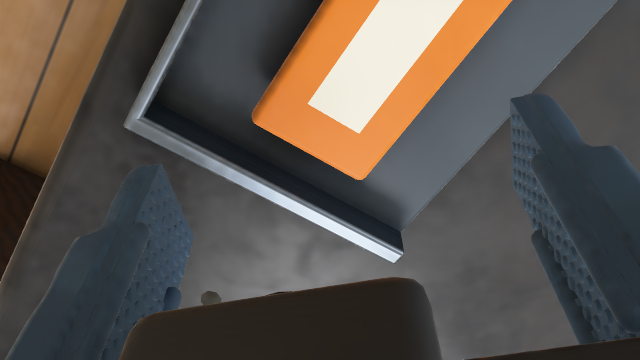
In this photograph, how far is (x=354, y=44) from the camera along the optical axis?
17.6cm

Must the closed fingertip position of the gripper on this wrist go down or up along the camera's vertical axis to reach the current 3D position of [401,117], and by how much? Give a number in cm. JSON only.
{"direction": "up", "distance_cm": 1.9}

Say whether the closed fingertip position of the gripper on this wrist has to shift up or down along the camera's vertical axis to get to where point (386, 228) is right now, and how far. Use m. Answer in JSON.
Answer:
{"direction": "down", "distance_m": 0.022}

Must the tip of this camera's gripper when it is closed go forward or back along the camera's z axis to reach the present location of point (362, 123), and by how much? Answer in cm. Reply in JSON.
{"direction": "forward", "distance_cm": 3.4}

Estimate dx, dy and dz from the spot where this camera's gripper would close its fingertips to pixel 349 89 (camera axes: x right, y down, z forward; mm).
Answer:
(4, -28, 27)

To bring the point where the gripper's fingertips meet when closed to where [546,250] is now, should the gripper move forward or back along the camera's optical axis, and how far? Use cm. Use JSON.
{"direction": "back", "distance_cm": 3.0}

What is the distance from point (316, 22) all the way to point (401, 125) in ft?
0.151

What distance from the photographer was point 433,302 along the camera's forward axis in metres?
0.274

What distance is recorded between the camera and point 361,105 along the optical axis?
0.188 metres

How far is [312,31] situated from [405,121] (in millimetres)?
45

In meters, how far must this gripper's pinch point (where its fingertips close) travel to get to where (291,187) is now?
0.060

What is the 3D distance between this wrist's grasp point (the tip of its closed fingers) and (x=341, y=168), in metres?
0.044

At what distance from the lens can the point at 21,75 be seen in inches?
38.61

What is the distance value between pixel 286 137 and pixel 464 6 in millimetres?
72

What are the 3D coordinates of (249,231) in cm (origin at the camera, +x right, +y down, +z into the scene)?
(-3.1, 2.3, 25.0)

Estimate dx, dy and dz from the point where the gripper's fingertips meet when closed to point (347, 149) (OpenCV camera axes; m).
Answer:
(0.004, -0.009, 0.040)

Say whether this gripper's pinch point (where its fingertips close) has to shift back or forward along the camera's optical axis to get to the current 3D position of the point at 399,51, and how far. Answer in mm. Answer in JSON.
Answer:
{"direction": "forward", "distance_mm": 19}

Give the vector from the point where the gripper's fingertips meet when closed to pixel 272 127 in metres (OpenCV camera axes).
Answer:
(-0.022, -0.016, 0.035)

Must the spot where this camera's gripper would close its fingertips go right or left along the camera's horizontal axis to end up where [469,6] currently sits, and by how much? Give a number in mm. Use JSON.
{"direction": "right", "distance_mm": 40}

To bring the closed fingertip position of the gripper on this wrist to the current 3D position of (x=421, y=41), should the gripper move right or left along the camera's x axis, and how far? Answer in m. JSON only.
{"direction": "right", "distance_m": 0.027}
